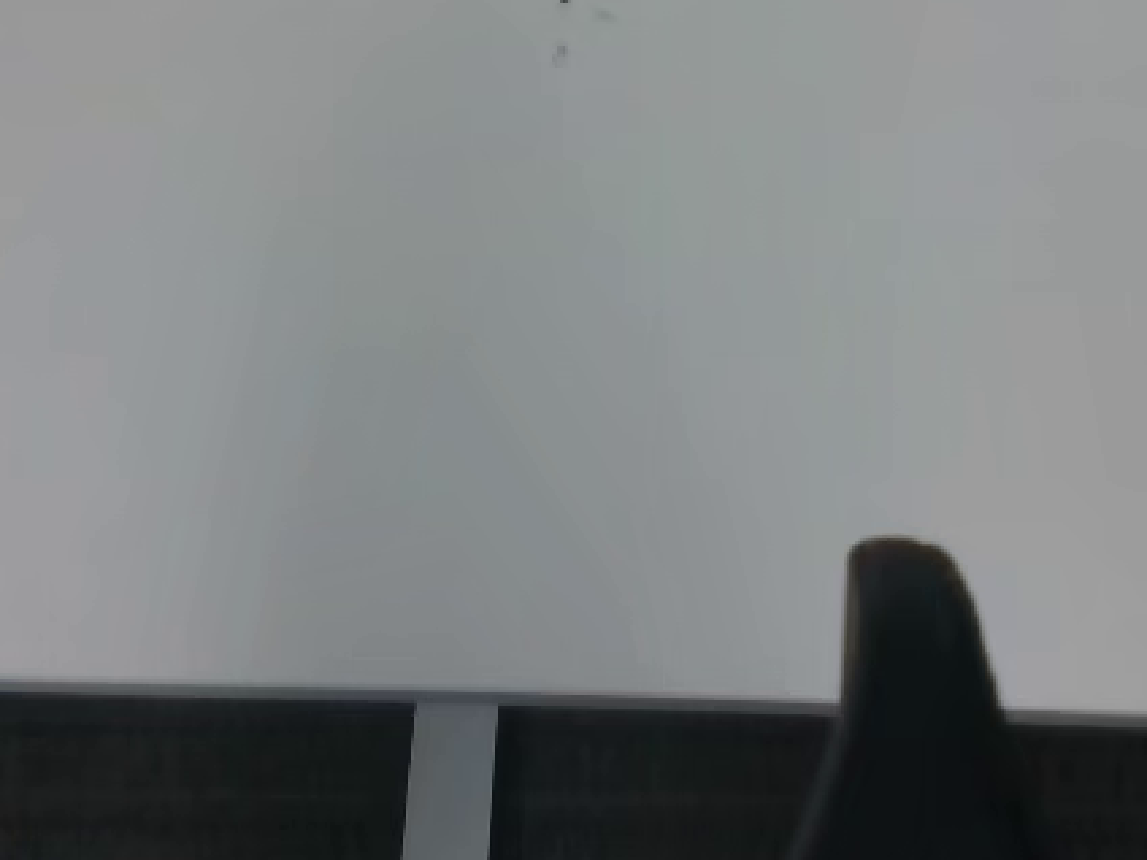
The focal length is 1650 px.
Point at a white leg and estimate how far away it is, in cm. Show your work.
Pixel: (453, 807)
Endpoints: (408, 804), (491, 810)
Size in pixels = √((491 − 408)² + (810 − 804)²) = 83 px
Physical size ≈ 6.2 cm
Distance from the camera = focal length × physical size ÷ size in pixels = 1650 × 6.2 ÷ 83 = 123.3 cm
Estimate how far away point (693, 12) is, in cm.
55.4
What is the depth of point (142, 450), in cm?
48.0
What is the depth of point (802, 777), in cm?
125.1
